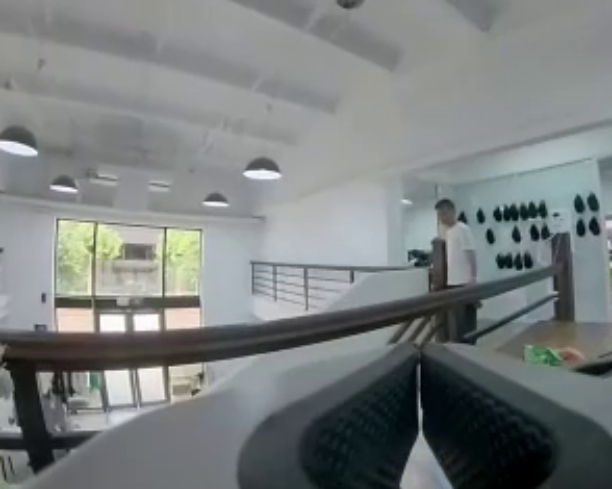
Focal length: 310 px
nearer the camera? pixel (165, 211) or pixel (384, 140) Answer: pixel (384, 140)
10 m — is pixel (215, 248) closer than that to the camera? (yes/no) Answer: yes
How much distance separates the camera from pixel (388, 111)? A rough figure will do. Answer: about 4.0 m
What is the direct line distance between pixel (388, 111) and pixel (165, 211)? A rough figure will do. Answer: about 5.2 m
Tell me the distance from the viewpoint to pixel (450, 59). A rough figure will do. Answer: about 3.0 m
